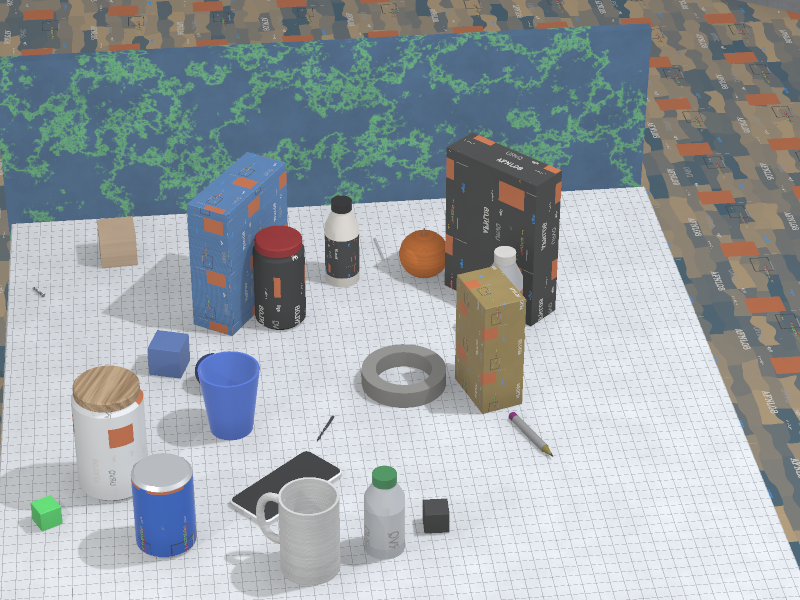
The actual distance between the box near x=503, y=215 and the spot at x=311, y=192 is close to 0.49 m.
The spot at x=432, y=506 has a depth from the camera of 2.77 m.
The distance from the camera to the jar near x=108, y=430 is 2.76 m.
